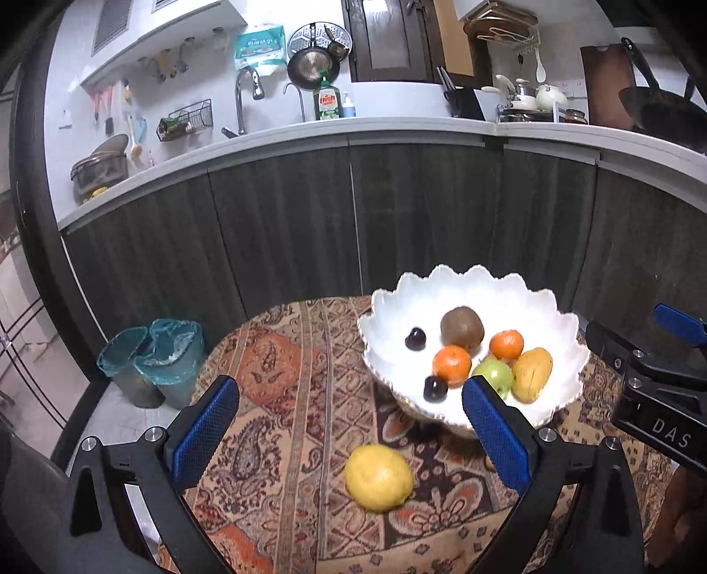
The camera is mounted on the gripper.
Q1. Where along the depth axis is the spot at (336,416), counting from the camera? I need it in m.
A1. 0.277 m

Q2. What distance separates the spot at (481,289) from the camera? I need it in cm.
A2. 38.6 cm

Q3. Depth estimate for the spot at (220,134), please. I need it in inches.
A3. 39.6 in

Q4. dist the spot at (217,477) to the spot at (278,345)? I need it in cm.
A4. 21.3 cm

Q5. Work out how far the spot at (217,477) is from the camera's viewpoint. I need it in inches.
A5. 8.2 in

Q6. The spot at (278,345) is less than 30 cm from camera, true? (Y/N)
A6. N

